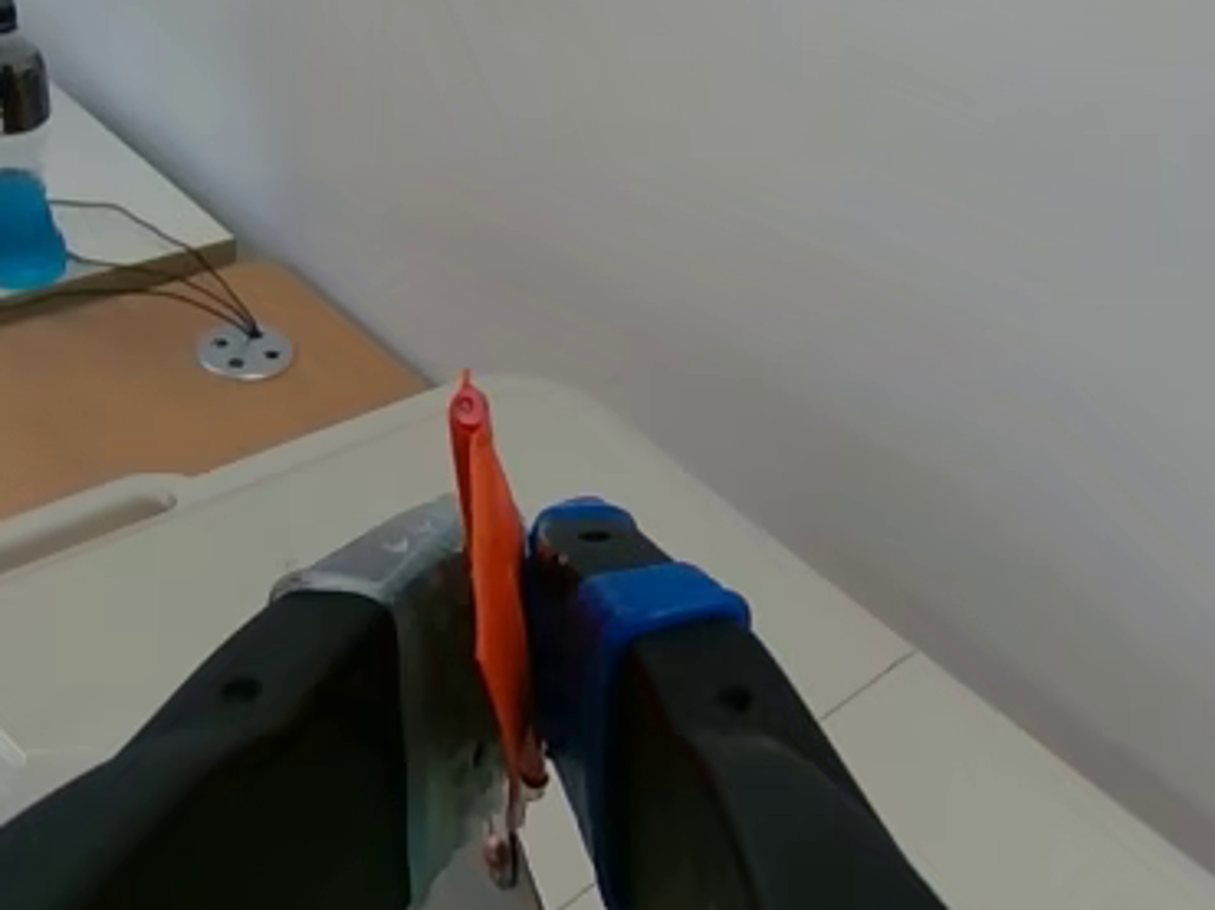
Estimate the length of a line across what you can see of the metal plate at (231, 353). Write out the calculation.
Actual span ≈ 7.3 cm
Edges: (198, 353), (293, 353)
Apparent span = 293 - 198 = 95 px
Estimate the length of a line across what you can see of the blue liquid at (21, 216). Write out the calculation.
Actual span ≈ 9.0 cm
Edges: (21, 172), (21, 287)
Apparent span = 287 - 172 = 115 px
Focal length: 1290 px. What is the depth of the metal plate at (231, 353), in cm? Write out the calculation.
Depth = focal length * actual span / apparent span = 1290 * 7.3 / 95 = 99.1 cm
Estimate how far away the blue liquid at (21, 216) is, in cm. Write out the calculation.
Depth = focal length * actual span / apparent span = 1290 * 9.0 / 115 = 101.0 cm
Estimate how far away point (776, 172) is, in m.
0.727
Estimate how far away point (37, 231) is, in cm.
102.6
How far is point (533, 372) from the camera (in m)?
0.948
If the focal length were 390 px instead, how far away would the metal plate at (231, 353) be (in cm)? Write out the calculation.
Depth = focal length * actual span / apparent span = 390 * 7.3 / 95 = 30.0 cm
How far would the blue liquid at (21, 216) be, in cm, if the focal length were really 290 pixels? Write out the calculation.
Depth = focal length * actual span / apparent span = 290 * 9.0 / 115 = 22.7 cm
